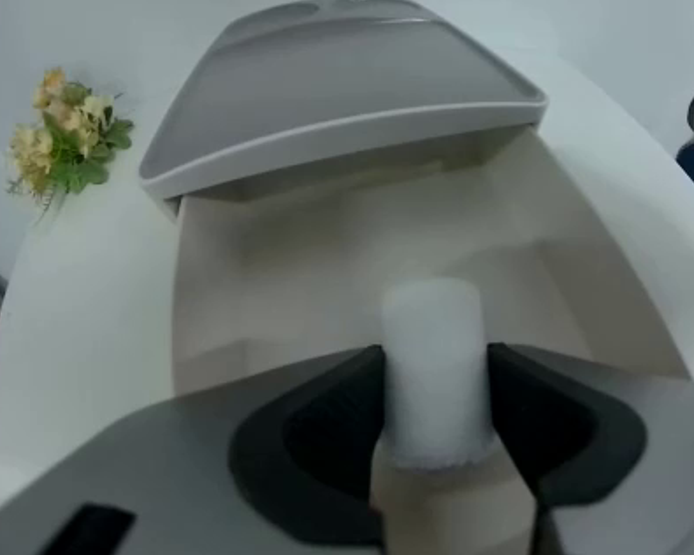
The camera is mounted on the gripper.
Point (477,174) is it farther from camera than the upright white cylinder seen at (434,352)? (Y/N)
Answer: Y.
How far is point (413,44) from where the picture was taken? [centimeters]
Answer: It's 12.4 centimeters away.
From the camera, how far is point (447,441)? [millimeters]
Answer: Roughly 85 millimeters.
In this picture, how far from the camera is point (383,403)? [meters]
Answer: Maybe 0.101 meters.
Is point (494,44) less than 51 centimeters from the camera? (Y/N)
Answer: Y.
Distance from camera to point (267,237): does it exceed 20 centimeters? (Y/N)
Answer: N.
